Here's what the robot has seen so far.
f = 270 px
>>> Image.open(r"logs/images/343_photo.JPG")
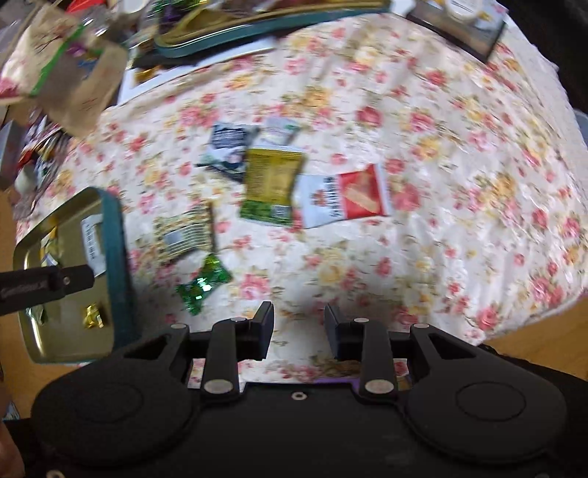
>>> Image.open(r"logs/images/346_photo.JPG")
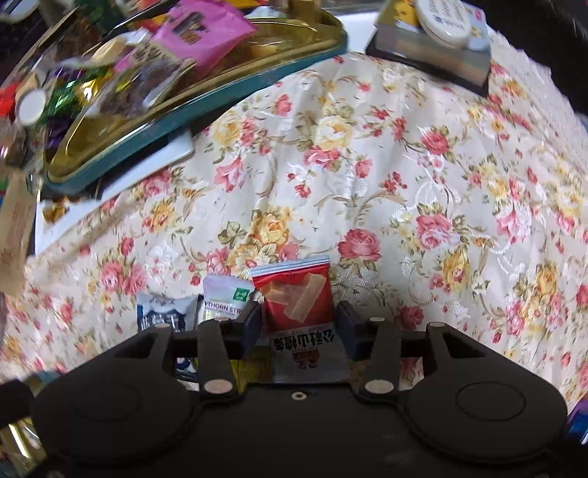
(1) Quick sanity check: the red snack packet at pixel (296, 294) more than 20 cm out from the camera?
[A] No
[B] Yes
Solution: [A] No
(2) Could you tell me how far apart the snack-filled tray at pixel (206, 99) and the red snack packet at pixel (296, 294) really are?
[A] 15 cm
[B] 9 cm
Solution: [A] 15 cm
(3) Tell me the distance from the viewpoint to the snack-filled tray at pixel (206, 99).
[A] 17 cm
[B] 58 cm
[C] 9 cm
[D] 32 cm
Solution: [A] 17 cm
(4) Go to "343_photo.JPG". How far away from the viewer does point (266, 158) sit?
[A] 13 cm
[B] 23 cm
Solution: [B] 23 cm
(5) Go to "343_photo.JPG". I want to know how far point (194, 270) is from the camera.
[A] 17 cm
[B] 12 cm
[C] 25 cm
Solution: [C] 25 cm
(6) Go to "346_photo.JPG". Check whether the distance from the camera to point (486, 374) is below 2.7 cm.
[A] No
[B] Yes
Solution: [A] No
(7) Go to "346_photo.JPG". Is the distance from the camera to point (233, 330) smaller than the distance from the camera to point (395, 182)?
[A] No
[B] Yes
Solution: [B] Yes
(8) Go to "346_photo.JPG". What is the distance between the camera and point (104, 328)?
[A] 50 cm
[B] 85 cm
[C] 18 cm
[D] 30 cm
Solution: [C] 18 cm
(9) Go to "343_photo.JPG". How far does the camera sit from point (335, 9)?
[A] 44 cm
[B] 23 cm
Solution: [B] 23 cm
